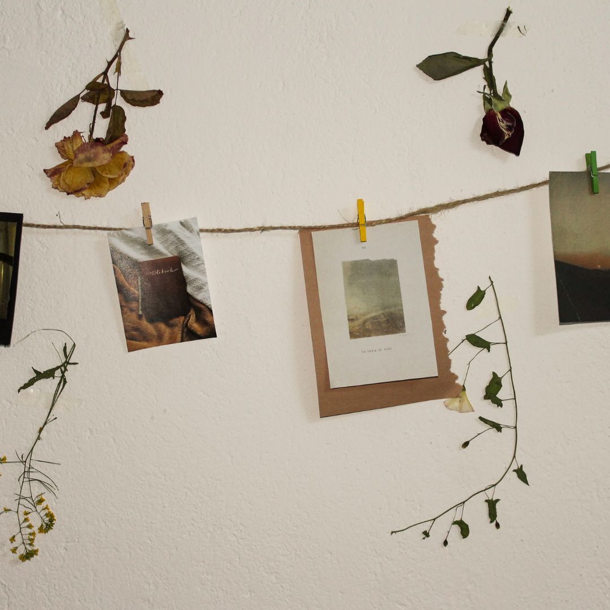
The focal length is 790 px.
Looking at this photo, what's the depth of the yellow clothespin @ (361,220)?
=> 66.4 centimetres
Please report the distance between the lens and the brown paper backing.
=> 67.1 centimetres
I want to know how far the dried vine with leaves @ (491,424) is from the camera.
=> 67.1 centimetres
How far does the dried flower stem @ (514,426) lie from the point of view of this shot?
=> 67.8 centimetres
